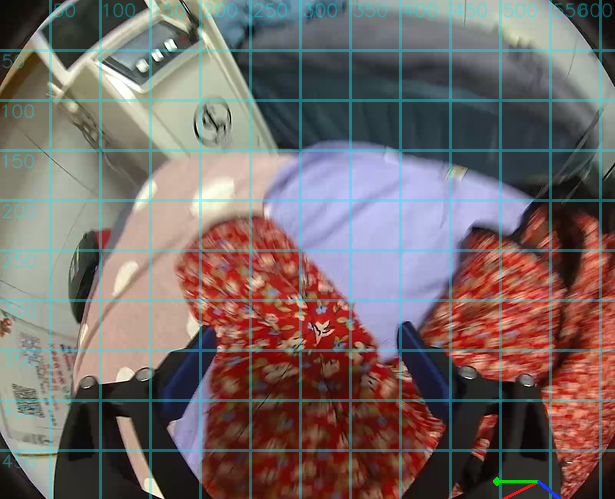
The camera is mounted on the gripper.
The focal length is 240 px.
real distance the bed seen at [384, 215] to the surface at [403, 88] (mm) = 607
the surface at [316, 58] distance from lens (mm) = 601
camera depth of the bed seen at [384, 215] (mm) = 260
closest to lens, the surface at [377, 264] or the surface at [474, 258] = surface at [474, 258]
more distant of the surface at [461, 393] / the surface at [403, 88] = surface at [403, 88]
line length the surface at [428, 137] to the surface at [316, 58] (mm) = 485
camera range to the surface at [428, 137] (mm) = 668
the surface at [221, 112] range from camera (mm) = 589
